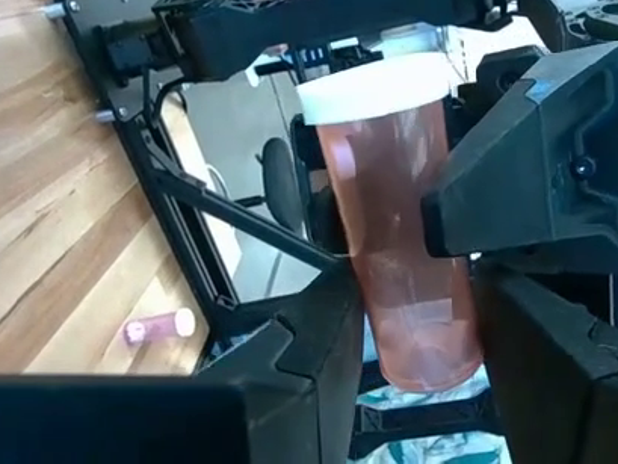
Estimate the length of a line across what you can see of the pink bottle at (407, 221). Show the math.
Real size: about 6.3 cm
Endpoints: (370, 63), (446, 387)
Size in the image = sqrt((446 - 370)^2 + (387 - 63)^2) = 333 px
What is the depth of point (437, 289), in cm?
9.2
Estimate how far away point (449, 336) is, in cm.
9.4
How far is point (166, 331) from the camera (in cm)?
48.2
